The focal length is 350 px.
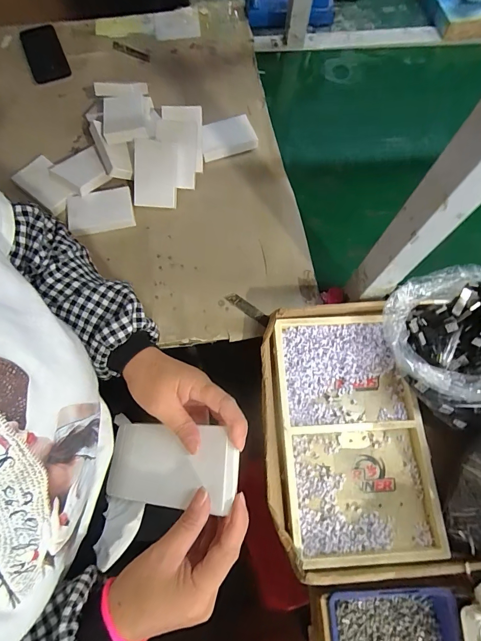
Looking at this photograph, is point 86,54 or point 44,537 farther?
point 86,54

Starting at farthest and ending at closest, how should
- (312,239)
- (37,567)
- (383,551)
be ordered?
(312,239) → (383,551) → (37,567)

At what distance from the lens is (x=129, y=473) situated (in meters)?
0.342

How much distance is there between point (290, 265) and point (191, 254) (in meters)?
0.176

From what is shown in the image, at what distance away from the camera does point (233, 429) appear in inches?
11.76

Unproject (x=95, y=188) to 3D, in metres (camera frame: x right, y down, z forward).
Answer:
(-0.261, -0.237, 0.628)

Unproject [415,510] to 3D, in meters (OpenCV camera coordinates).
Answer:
(0.236, 0.256, 0.471)

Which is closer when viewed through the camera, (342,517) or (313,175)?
(342,517)

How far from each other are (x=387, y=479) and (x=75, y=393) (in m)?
0.430

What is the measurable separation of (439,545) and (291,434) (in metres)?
0.229

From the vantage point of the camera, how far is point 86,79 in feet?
2.483

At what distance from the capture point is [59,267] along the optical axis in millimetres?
351

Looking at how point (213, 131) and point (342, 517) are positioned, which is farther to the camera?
point (213, 131)

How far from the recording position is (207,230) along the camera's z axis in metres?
0.643

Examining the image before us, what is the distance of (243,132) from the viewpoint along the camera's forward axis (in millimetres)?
689

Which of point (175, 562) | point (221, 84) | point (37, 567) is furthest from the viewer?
point (221, 84)

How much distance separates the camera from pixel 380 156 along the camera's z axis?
0.722 metres

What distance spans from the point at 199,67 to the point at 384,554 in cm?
96.0

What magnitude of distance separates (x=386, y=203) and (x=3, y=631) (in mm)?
712

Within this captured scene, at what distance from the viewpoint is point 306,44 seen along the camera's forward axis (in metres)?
0.843

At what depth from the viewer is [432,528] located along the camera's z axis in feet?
1.504

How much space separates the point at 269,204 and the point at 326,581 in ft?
1.893

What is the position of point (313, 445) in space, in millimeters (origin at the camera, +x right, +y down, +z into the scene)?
(103, 177, 493)
